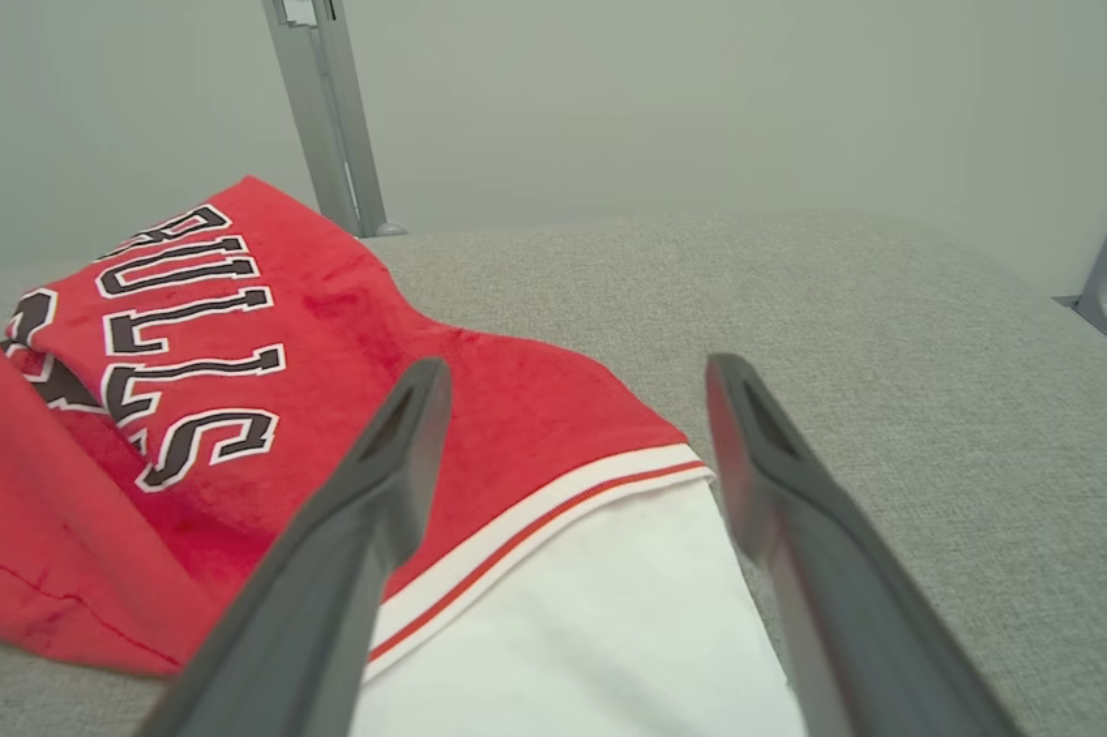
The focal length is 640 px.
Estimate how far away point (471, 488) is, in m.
0.22
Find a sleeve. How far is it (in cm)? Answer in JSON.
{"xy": [555, 664], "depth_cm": 18.4}
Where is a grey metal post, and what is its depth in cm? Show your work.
Pixel: (313, 39)
Endpoints: (275, 51), (349, 37)
Size in the image = √((349 − 275)² + (51 − 37)²) = 75 px
Real size ≈ 7.7 cm
Depth = focal length × real size ÷ size in the image = 640 × 7.7 ÷ 75 = 65.7 cm
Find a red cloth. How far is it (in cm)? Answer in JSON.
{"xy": [528, 418], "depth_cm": 23.8}
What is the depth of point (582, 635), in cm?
19.0
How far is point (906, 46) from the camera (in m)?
0.70
